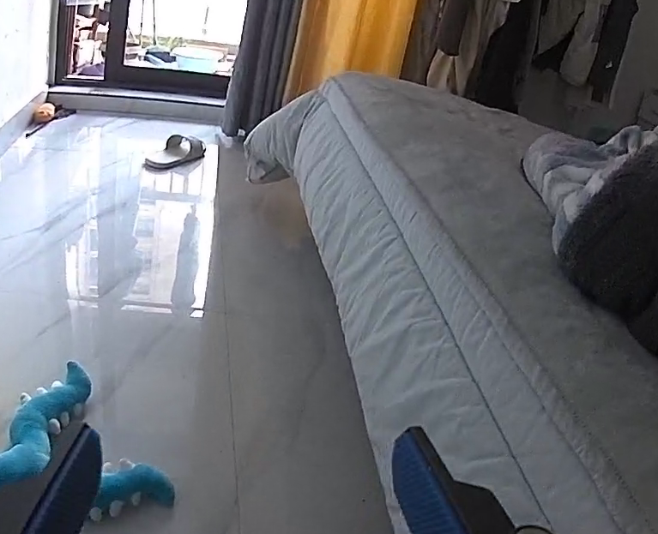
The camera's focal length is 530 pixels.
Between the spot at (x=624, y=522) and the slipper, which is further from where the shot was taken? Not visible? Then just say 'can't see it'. The slipper
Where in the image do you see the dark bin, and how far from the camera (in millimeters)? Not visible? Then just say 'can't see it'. can't see it
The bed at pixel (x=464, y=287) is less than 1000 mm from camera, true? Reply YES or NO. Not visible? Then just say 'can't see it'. YES
